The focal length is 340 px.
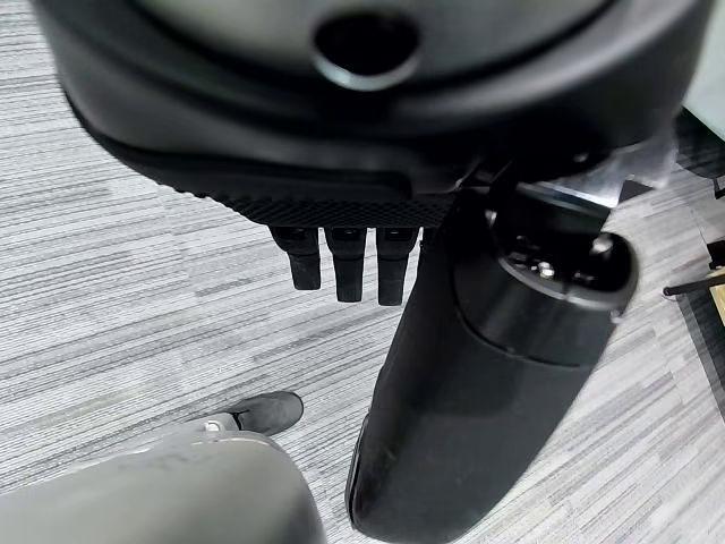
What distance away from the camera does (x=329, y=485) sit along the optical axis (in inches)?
22.41

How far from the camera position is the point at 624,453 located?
0.83 m

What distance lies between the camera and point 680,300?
3.365 ft

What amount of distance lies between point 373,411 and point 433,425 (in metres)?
0.02

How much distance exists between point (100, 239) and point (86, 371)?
19.2 centimetres

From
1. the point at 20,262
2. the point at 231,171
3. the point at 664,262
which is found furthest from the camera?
the point at 664,262

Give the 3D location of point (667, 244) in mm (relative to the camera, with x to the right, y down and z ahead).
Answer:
(864, -126, 1042)

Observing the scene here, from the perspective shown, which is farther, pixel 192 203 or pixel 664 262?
pixel 664 262

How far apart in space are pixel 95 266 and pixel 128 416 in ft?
0.73

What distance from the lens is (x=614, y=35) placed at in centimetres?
4.0

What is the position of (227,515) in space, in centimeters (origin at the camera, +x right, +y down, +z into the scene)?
(-7.0, 10.4, 15.8)

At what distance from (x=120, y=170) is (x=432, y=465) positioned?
65.7cm

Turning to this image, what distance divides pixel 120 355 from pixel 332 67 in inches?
23.96

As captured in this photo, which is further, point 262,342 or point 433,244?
point 262,342

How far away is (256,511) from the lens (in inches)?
5.62

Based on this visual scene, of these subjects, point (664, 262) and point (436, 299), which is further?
point (664, 262)

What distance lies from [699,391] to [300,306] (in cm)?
116.7

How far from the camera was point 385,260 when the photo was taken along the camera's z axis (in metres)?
0.15

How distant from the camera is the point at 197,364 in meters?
0.53

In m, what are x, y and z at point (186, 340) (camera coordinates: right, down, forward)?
(-0.298, 0.083, 0.531)

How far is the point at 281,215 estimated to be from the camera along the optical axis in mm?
88

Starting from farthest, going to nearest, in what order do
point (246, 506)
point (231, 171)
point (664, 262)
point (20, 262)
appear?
point (664, 262) → point (20, 262) → point (246, 506) → point (231, 171)

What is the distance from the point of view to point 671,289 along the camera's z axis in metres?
0.97
